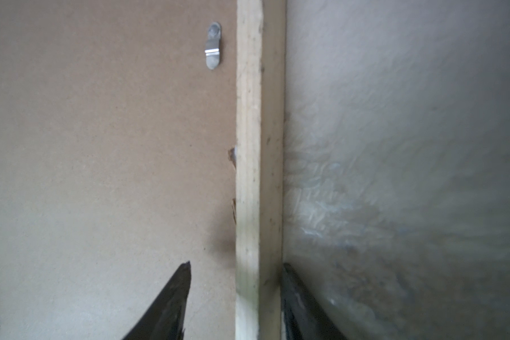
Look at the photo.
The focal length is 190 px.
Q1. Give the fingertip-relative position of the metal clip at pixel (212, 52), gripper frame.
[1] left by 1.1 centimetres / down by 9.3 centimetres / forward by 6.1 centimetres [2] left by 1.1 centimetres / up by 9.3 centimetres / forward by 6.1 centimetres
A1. 2

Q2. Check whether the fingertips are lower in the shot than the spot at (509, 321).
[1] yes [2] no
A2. 2

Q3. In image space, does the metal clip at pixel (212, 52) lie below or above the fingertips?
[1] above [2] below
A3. 1

